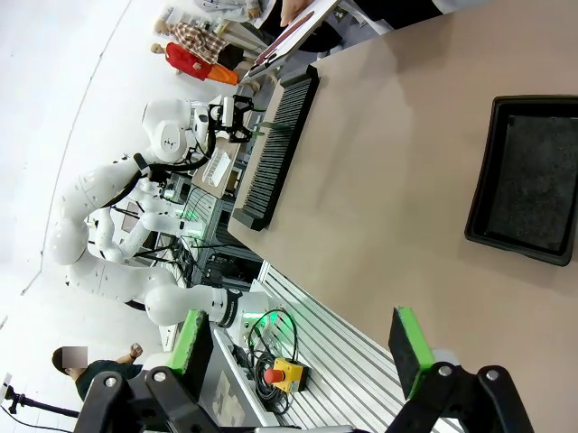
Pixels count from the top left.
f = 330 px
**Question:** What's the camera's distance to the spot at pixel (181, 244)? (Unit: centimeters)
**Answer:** 232 centimeters, roughly.

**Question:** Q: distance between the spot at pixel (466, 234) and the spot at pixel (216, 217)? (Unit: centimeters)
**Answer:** 181 centimeters or so.

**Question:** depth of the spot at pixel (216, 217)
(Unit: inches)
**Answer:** 80 inches.

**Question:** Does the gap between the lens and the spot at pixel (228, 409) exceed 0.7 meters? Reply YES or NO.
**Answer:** YES.

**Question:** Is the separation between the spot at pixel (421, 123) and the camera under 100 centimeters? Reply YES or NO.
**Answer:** YES.

